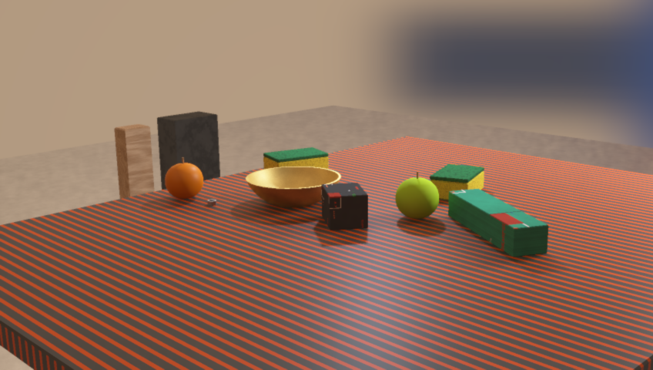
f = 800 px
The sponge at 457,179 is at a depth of 1216 millimetres.
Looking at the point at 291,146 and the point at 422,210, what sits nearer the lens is the point at 422,210.
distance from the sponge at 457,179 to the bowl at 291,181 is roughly 265 millimetres
